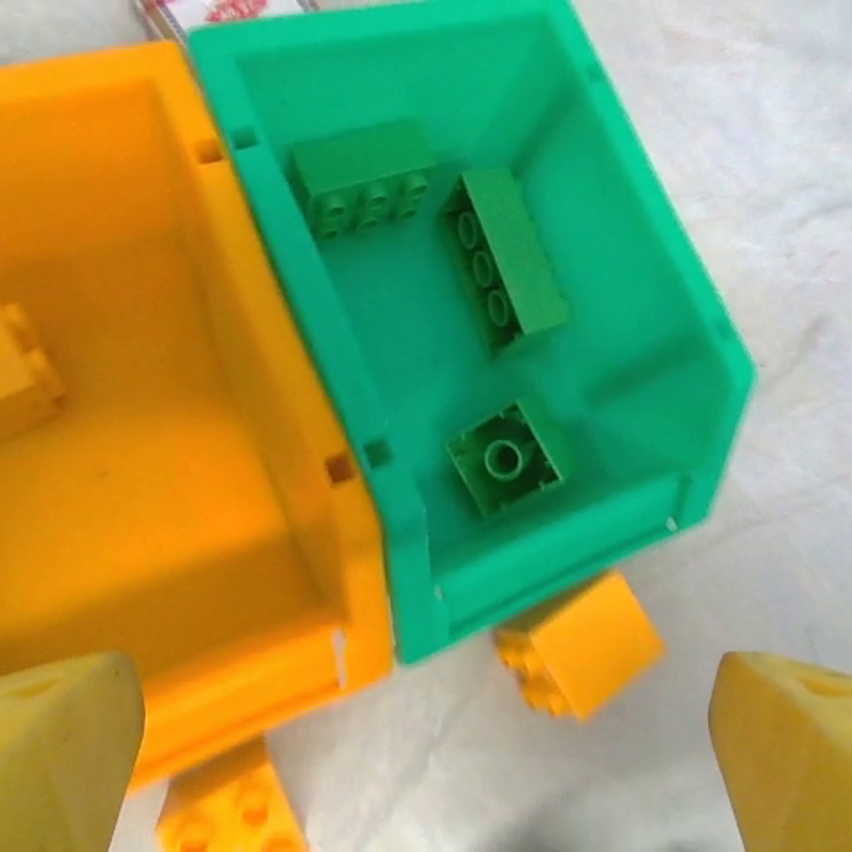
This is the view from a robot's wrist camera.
Is the gap between the gripper fingertips and the green container at (x=698, y=302) larger than 37 centimeters, measured in a straight line? no
To head to the green container at (x=698, y=302), should the orange lego at (x=583, y=645) move down or up in the image? up
Is the orange lego at (x=583, y=645) over to the right of my hand? yes
Would the fingertips stop short of being level with the orange lego at (x=583, y=645) if the gripper moved 4.5 centimeters the way it points? yes
